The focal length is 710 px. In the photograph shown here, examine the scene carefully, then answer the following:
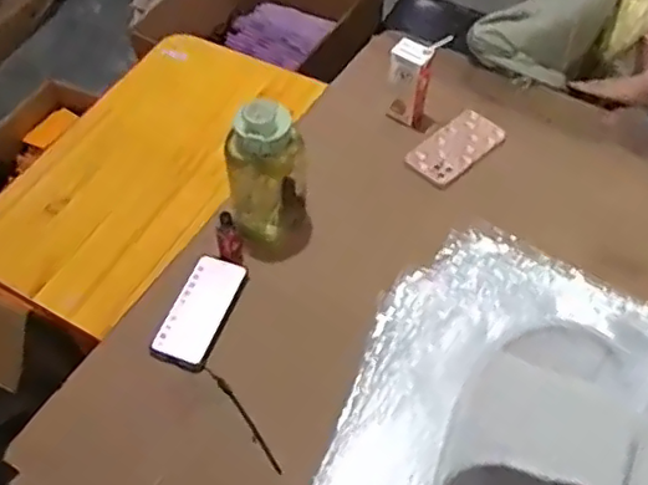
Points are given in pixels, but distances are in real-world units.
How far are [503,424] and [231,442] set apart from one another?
428 millimetres

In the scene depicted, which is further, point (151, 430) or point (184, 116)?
point (184, 116)

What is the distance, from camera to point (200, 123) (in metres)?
1.21

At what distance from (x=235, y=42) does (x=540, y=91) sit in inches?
34.29

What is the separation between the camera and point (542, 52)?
4.281 ft

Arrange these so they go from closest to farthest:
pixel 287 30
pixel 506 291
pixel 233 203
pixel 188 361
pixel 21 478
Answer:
pixel 506 291 < pixel 21 478 < pixel 188 361 < pixel 233 203 < pixel 287 30

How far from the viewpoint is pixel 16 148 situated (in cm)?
166.1

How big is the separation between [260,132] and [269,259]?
8.85 inches

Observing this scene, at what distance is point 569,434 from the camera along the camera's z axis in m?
0.53

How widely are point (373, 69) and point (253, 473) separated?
0.74 m

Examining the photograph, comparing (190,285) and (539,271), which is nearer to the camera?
(539,271)

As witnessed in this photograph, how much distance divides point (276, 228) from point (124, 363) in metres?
0.29

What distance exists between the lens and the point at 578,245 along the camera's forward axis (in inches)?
49.50

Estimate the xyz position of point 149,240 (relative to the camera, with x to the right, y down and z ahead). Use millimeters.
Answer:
(-263, -3, 1061)

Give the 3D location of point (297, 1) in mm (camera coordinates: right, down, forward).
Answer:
(-69, -628, 1852)

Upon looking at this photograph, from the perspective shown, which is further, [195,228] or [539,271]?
[195,228]

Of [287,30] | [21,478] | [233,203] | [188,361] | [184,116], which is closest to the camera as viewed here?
[21,478]

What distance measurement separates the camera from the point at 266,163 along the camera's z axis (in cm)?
93.1

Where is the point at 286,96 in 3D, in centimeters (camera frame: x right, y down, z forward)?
(-6.8, -26.5, 128.9)

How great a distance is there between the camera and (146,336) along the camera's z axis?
92.7 centimetres

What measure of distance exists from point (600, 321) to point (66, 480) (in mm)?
610

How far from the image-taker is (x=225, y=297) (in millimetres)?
971

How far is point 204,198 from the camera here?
1.11 m
